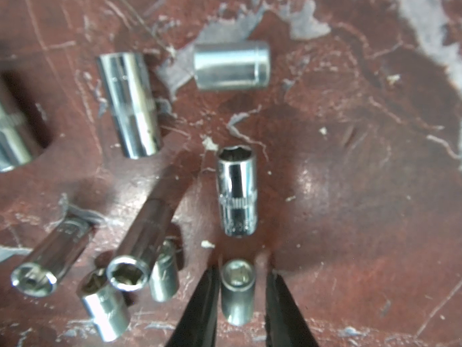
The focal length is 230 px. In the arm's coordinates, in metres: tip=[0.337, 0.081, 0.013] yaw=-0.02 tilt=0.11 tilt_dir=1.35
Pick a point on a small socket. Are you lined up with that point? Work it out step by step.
Small socket: pixel (237, 296)
Where the gripper would land: (241, 280)
Error right in the picture ≈ -0.002 m
Error up in the picture ≈ 0.003 m
Picture right, in the arm's axes = (cos(yaw), sin(yaw)) = (cos(-0.02), sin(-0.02)) = (1.000, -0.020)
Picture up, in the arm's axes = (-sin(yaw), cos(yaw)) = (0.020, 1.000)
Move = error right × picture right + error up × picture up = -0.002 × (1.000, -0.020) + 0.003 × (0.020, 1.000) = (-0.002, 0.003) m
Goal = tip + move = (0.337, 0.081) + (-0.002, 0.003) = (0.335, 0.084) m
Length of the move = √((-0.002)² + 0.003²) = 0.004 m
Lined up (within 0.02 m)? 0.004 < 0.02, so yes
